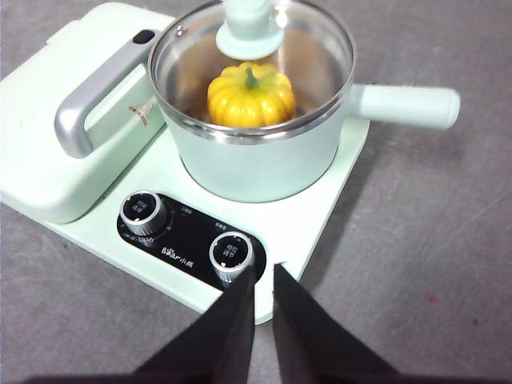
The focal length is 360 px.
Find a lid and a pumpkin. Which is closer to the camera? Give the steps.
Lid: pixel (252, 36), depth ≈ 25.1 cm
Pumpkin: pixel (250, 95), depth ≈ 30.9 cm
Comparison: 25.1 < 30.9
Closer: lid
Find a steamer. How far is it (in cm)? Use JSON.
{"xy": [256, 160], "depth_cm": 26.0}
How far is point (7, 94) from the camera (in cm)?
34.8
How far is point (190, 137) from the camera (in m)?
0.261
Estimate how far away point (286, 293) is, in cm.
9.9
